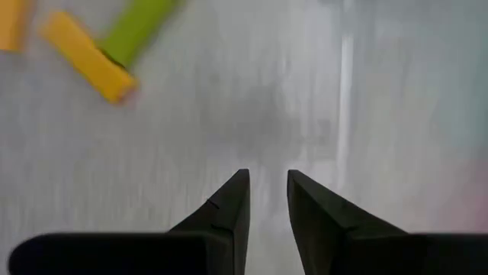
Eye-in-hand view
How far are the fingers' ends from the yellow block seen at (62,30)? The yellow block seen at (62,30) is 18.8 centimeters away.
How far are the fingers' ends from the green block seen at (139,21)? The green block seen at (139,21) is 14.7 centimeters away.
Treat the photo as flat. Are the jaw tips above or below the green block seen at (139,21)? In the photo, the jaw tips are below the green block seen at (139,21).
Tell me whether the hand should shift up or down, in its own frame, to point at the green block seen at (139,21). In the gripper frame, the vertical direction toward the green block seen at (139,21) is up.
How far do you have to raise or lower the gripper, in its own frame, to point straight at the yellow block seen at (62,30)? The up/down offset of the yellow block seen at (62,30) from the tool axis, in the end effector's frame, is 6.6 centimeters up.
